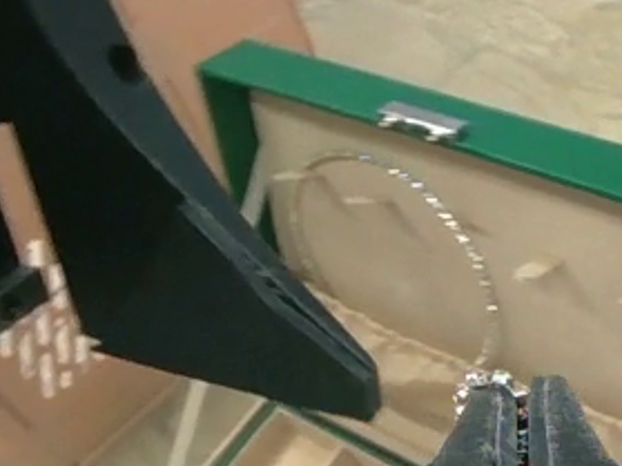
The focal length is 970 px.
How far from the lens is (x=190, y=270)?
0.197 m

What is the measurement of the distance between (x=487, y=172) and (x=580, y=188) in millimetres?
51

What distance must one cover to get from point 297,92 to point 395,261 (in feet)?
0.276

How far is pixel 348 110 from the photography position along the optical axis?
352 millimetres

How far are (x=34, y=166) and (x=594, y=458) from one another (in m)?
0.139

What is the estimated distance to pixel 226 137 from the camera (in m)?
0.419

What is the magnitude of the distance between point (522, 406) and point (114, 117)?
0.101m

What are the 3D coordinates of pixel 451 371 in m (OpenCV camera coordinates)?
(0.061, 0.060, 0.413)

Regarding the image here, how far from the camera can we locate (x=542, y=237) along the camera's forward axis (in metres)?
0.336

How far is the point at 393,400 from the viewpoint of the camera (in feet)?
1.461

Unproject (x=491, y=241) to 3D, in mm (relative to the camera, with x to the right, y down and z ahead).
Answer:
(68, 3, 358)

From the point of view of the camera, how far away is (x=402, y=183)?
14.91 inches

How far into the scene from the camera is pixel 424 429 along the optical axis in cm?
44.1

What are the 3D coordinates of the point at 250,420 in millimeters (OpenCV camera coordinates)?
(-27, 91, 482)

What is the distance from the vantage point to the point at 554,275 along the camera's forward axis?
1.129 feet

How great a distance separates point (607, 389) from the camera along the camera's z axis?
35.5 centimetres

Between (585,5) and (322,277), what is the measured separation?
39.4 cm
